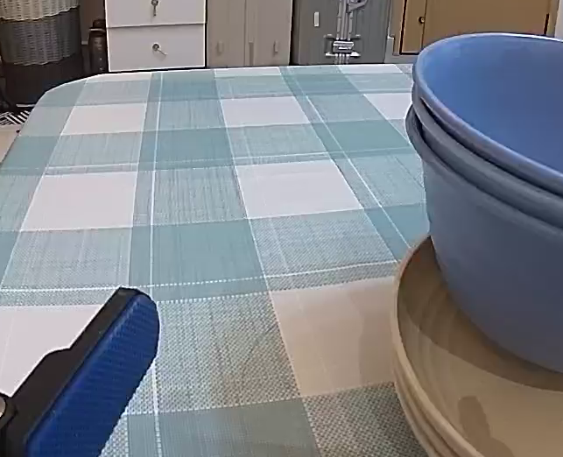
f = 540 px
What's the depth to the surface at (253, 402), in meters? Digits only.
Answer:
0.27
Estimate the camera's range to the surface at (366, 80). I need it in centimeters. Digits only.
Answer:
73
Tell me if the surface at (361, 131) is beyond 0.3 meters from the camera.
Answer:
Yep
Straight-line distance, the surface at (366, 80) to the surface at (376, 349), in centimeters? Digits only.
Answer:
52
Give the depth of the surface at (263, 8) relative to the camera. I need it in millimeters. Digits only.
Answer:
2149
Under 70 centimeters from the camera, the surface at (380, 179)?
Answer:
Yep
